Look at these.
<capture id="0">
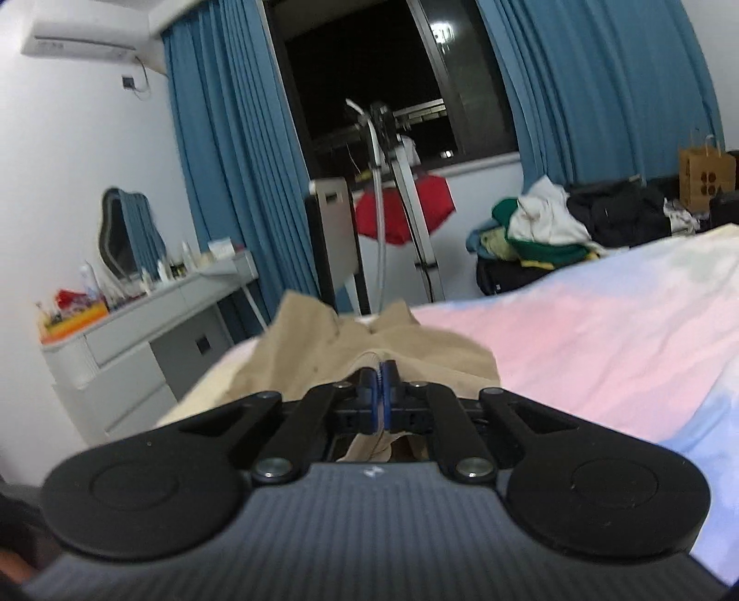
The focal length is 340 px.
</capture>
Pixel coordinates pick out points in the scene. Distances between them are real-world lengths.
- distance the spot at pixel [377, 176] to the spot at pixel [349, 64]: 1.11 meters
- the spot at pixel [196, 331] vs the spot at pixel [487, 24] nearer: The spot at pixel [487, 24]
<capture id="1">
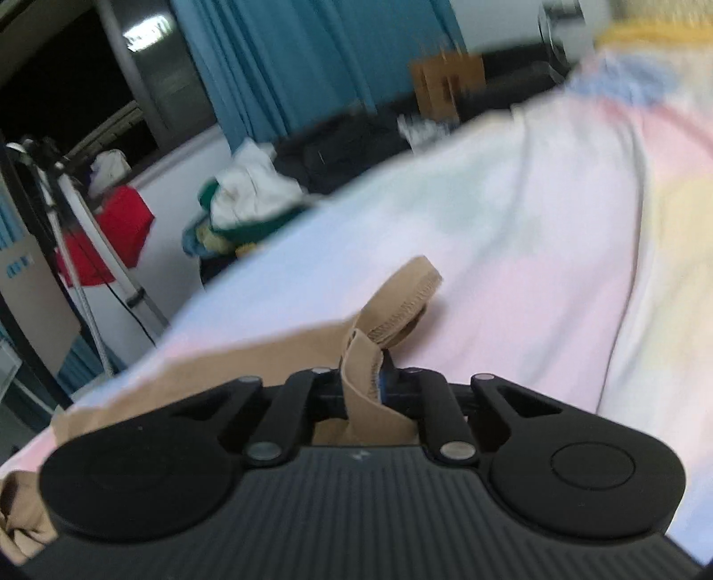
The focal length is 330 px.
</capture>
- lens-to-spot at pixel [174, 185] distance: 1.16 meters
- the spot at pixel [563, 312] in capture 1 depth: 0.16 meters
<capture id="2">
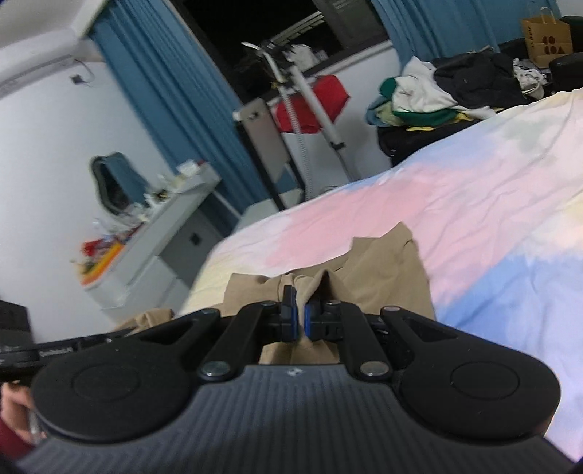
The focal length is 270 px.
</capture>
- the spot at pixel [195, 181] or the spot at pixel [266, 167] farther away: The spot at pixel [195, 181]
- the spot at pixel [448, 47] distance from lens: 1.07 meters
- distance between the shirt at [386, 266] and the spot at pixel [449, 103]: 0.91 meters
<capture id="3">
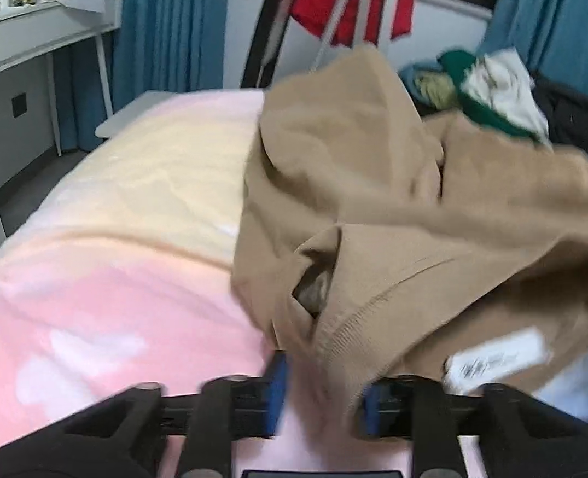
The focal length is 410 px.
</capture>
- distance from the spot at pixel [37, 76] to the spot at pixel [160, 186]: 1.54 meters
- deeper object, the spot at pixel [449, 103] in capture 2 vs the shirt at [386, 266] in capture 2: The spot at pixel [449, 103] in capture 2
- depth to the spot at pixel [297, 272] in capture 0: 1.83 meters
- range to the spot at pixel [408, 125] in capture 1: 1.05 meters
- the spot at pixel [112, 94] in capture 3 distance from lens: 1.60 meters
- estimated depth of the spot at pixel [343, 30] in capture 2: 1.34 meters
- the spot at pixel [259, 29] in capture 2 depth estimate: 1.54 meters
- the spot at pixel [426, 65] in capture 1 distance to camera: 1.12 meters
